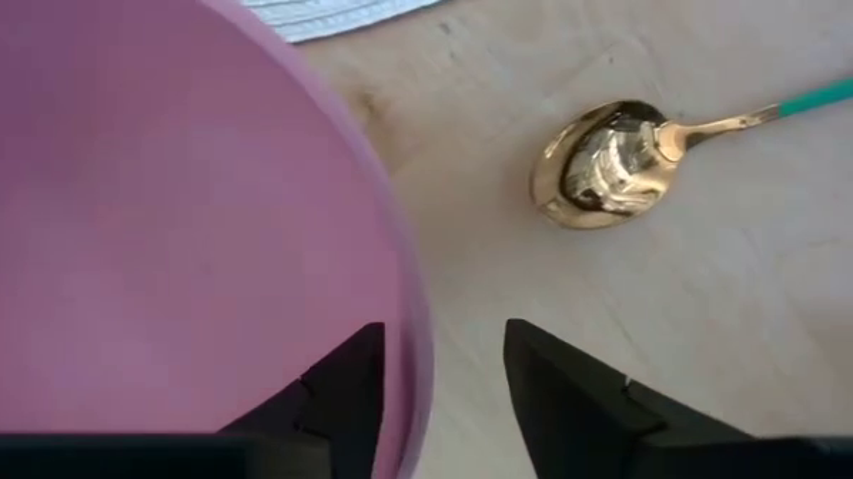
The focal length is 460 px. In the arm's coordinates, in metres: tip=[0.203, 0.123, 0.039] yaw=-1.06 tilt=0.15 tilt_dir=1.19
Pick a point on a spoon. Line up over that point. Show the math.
Spoon: pixel (611, 154)
Going straight down, the gripper lands at: (444, 277)
Error right in the picture ≈ 0.049 m
Error up in the picture ≈ 0.042 m
Picture right, in the arm's axes = (cos(yaw), sin(yaw)) = (cos(-1.06), sin(-1.06)) = (0.489, -0.872)
Picture up, in the arm's axes = (-sin(yaw), cos(yaw)) = (0.872, 0.489)
Move = error right * picture right + error up * picture up = 0.049 * (0.489, -0.872) + 0.042 * (0.872, 0.489) = (0.061, -0.022) m
Target = tip + move = (0.203, 0.123) + (0.061, -0.022) = (0.264, 0.101) m
Length of the move = sqrt(0.061^2 + (-0.022)^2) = 0.065 m
Lined up before the move (within 0.02 m)? 0.065 >= 0.02, so no
